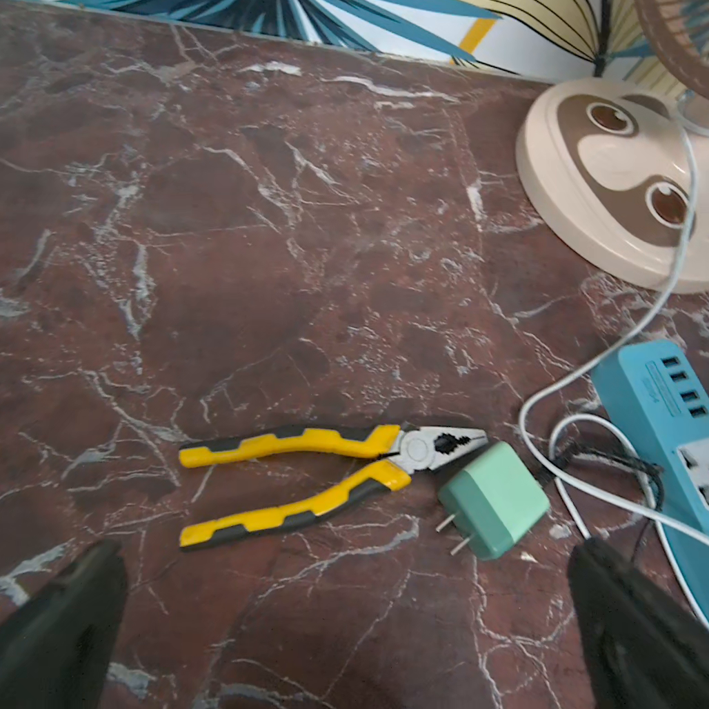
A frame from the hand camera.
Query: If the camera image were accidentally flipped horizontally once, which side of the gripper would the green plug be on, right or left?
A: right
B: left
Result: B
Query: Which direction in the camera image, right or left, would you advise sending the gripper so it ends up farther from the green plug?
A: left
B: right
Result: A
